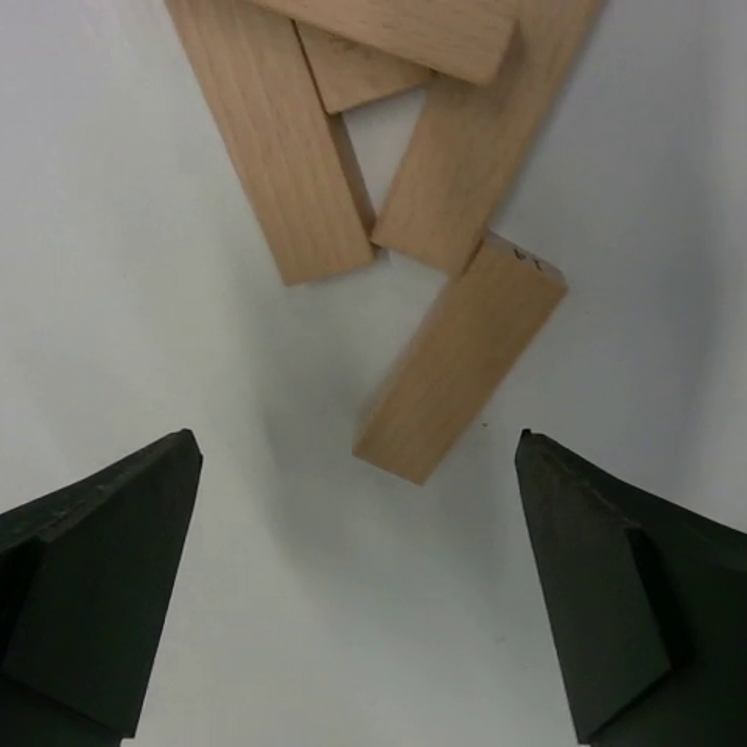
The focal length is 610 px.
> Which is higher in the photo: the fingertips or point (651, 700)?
the fingertips
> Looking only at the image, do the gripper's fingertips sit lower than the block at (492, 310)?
yes
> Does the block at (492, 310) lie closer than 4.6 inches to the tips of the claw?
yes
